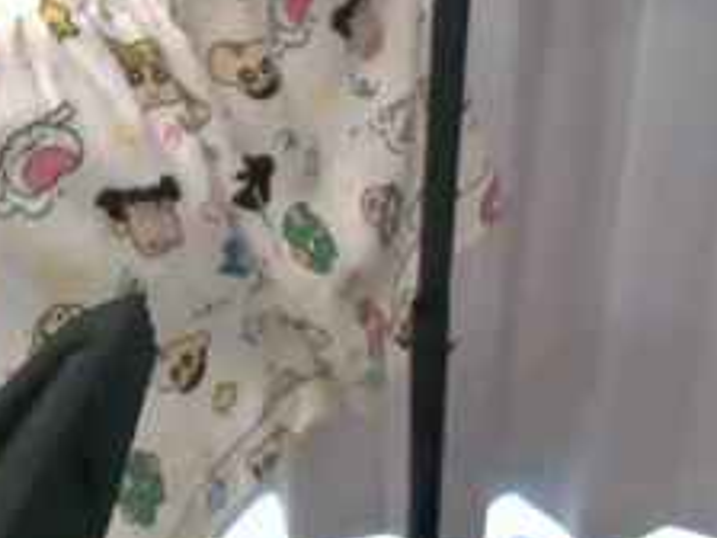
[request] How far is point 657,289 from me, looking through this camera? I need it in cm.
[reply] 120.7 cm
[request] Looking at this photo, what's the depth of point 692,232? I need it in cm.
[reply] 116.2 cm
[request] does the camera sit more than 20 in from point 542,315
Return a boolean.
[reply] true
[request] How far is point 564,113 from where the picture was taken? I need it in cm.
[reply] 110.6 cm
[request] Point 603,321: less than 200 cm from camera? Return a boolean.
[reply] true
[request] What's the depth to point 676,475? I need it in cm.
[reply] 135.6 cm
